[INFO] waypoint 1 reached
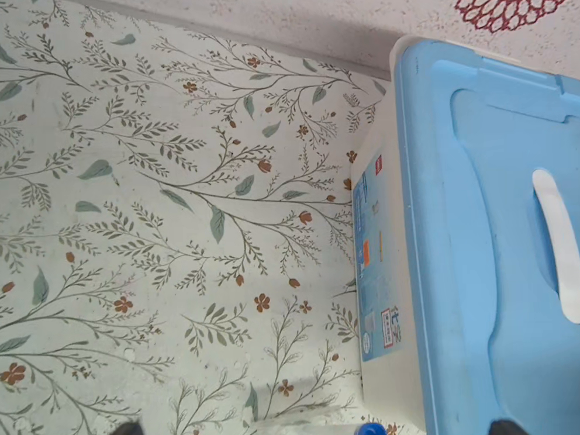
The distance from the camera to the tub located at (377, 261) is 38 centimeters.
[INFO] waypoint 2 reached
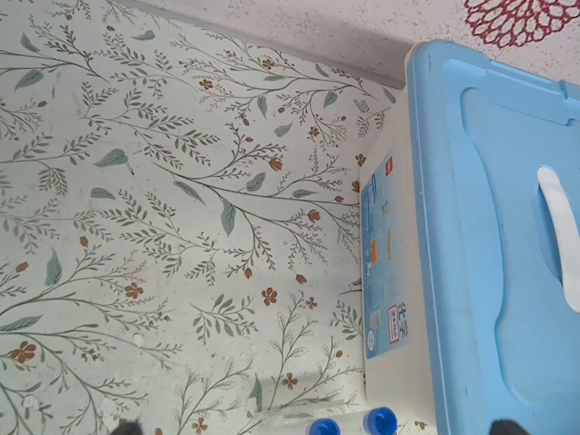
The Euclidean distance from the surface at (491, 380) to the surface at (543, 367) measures 4 centimeters.
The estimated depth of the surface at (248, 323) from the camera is 39 centimeters.
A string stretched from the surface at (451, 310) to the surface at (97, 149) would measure 37 centimeters.
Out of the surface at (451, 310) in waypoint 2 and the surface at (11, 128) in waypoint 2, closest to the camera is the surface at (451, 310) in waypoint 2.
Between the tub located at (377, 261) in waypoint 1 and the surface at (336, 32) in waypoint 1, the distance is 34 centimeters.
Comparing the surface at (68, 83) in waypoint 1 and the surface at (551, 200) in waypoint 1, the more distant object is the surface at (68, 83) in waypoint 1.
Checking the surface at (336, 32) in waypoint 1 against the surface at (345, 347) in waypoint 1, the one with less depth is the surface at (345, 347) in waypoint 1.
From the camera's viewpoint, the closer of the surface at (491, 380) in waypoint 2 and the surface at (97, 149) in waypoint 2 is the surface at (491, 380) in waypoint 2.
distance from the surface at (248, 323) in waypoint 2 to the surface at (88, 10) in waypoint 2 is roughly 40 centimeters
